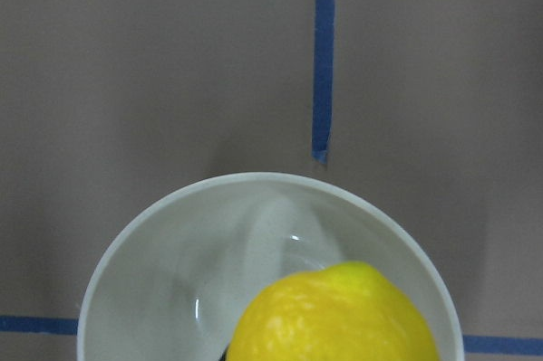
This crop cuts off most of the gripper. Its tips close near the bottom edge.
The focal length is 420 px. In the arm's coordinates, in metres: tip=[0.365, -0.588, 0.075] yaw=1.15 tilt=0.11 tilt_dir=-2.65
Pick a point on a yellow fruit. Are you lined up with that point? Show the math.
Yellow fruit: pixel (335, 351)
Where the gripper would land: (325, 306)
Error right in the picture ~ 0.005 m
Error up in the picture ~ 0.020 m (measured parallel to the ground, though from here the point appears below the landing spot)
Picture right, in the arm's axes = (cos(yaw), sin(yaw)) = (cos(1.15), sin(1.15)) = (0.408, 0.913)
Picture up, in the arm's axes = (-sin(yaw), cos(yaw)) = (-0.913, 0.408)
Move = error right * picture right + error up * picture up = 0.005 * (0.408, 0.913) + 0.020 * (-0.913, 0.408) = (-0.016, 0.013) m
New position = tip + move = (0.365, -0.588) + (-0.016, 0.013) = (0.349, -0.575) m
Distance to move = sqrt((-0.016)**2 + 0.013**2) = 0.021 m
Lined up (within 0.02 m)? 0.021 >= 0.02, so no
